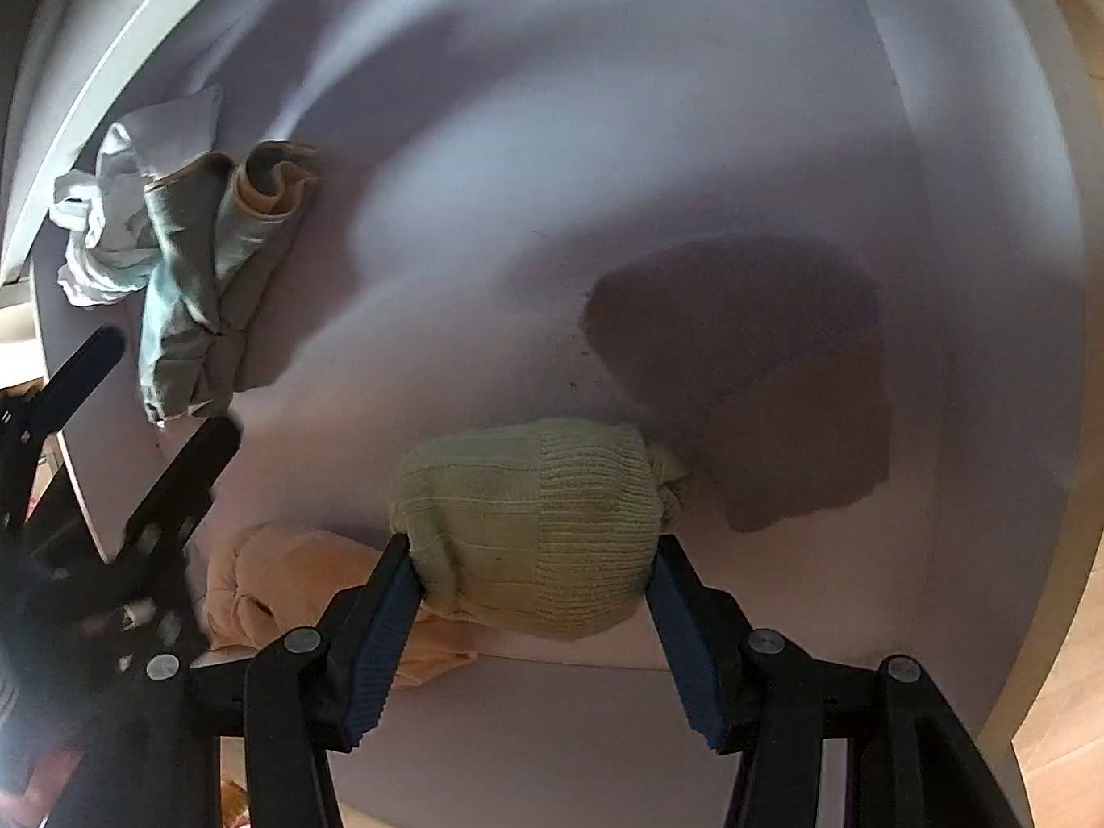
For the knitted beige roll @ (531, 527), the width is 6.2 cm.
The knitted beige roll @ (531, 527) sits 10.6 cm from the camera.
